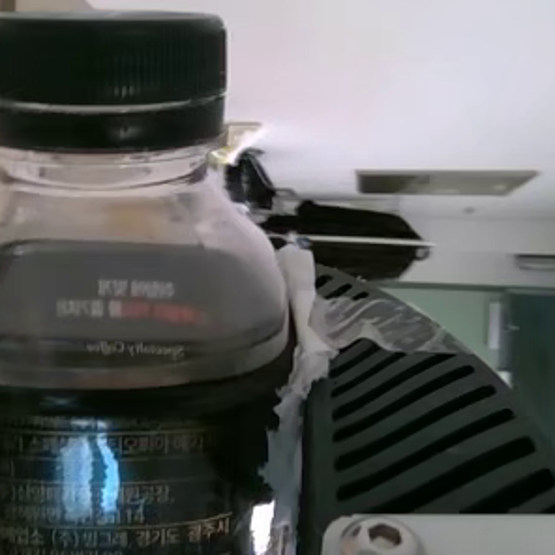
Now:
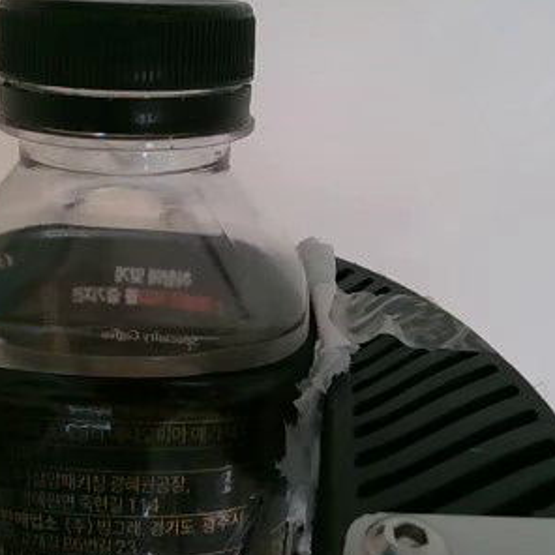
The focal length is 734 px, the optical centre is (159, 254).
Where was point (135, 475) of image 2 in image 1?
moved
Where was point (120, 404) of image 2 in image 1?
moved
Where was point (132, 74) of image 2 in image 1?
moved
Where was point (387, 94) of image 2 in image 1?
out of view
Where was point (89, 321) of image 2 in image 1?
moved
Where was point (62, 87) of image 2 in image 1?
moved
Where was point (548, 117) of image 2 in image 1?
out of view
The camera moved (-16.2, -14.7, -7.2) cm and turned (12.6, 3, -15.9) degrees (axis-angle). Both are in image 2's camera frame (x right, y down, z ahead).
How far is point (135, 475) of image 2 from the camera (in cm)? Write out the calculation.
In image 1: it moved, so can't triangulate
Depth ~ 9.1 cm
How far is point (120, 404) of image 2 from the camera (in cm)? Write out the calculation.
In image 1: it moved, so can't triangulate
Depth ~ 8.8 cm
